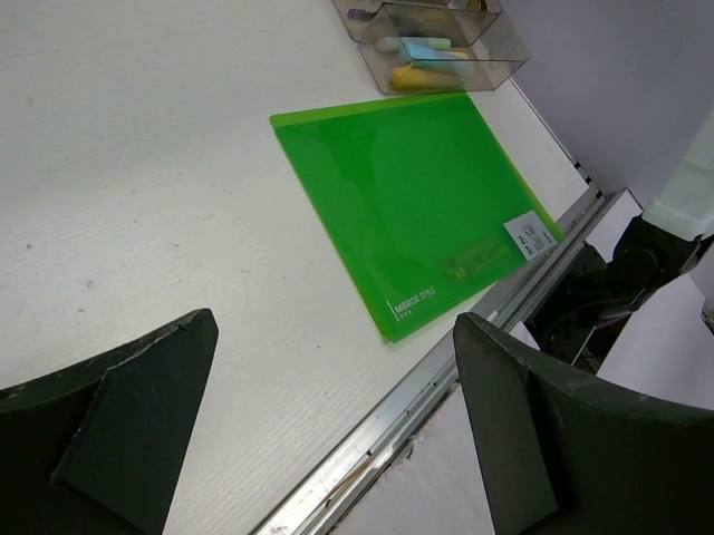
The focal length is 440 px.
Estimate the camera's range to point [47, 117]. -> 328mm
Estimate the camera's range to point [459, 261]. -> 470mm
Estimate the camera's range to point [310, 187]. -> 419mm
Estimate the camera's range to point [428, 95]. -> 559mm
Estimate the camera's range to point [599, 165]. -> 718mm
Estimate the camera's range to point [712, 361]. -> 660mm
